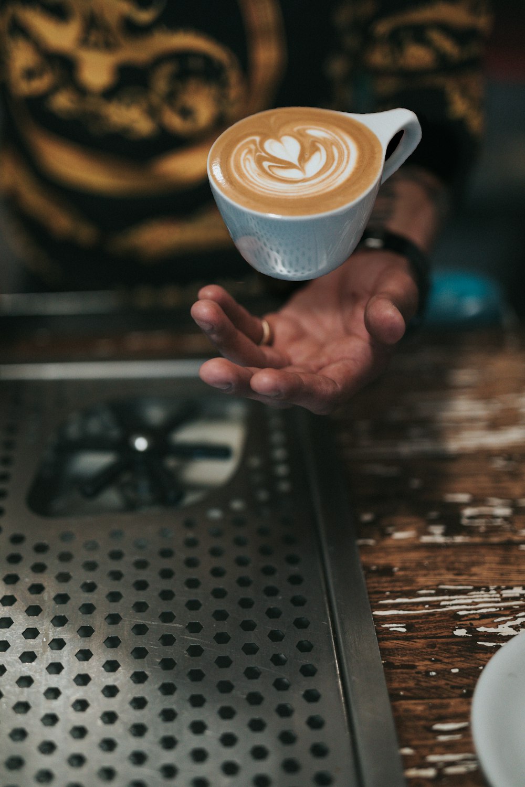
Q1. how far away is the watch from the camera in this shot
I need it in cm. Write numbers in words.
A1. Sixty-six centimetres.

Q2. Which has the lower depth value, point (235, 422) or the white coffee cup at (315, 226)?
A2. The white coffee cup at (315, 226).

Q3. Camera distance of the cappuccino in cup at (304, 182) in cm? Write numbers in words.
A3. Fifty-three centimetres.

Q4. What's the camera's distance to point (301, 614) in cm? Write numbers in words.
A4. Fifty-six centimetres.

